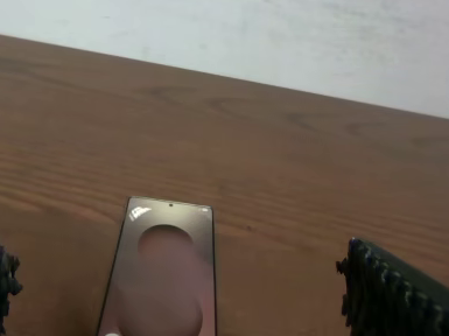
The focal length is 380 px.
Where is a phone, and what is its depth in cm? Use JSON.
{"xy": [159, 300], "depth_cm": 26.7}
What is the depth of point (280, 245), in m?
0.331
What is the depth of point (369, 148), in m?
0.503
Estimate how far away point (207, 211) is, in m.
0.348
